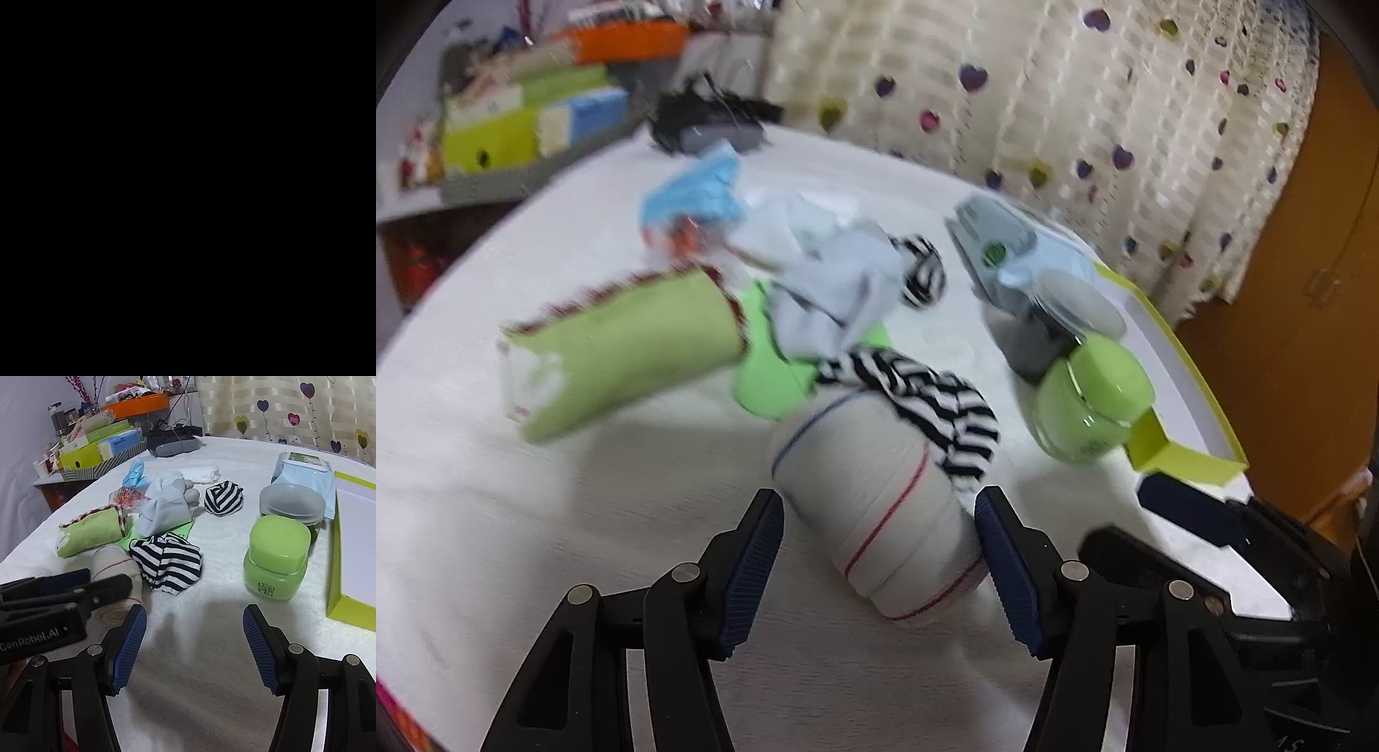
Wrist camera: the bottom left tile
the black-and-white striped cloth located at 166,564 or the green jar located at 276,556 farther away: black-and-white striped cloth
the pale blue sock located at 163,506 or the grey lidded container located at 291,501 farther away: pale blue sock
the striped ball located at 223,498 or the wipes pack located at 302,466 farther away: striped ball
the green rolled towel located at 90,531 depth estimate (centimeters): 24.8
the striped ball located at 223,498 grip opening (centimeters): 5.6
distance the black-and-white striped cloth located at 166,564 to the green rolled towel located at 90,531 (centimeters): 13.4
